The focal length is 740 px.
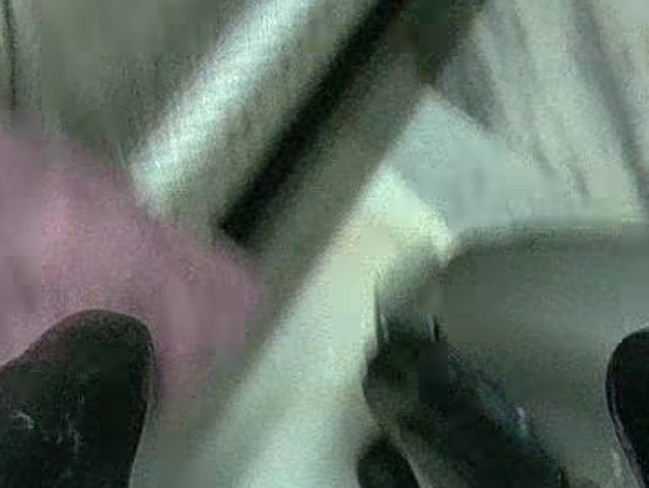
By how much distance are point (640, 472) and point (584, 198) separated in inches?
24.51

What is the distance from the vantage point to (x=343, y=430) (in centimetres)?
58.6

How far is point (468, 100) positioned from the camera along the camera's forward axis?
689mm

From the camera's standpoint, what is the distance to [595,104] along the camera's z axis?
28.22 inches

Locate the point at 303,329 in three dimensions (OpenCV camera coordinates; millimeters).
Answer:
(-17, 71, 603)

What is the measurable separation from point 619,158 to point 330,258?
0.301m

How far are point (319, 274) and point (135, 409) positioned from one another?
524 mm

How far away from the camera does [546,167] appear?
2.239 feet

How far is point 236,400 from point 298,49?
372 millimetres

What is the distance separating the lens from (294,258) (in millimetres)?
618

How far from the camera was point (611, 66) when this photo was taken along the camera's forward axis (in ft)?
2.413

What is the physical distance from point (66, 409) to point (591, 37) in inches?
29.96

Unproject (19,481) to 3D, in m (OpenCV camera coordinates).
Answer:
(-0.026, 0.021, 0.062)

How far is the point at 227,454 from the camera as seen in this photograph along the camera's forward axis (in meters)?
0.564

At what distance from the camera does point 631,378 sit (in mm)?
96

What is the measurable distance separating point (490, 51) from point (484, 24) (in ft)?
0.095

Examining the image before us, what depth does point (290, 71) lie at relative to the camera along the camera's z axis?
0.905 feet

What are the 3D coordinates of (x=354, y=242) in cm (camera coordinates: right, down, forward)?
(2.5, 0.0, 63.0)
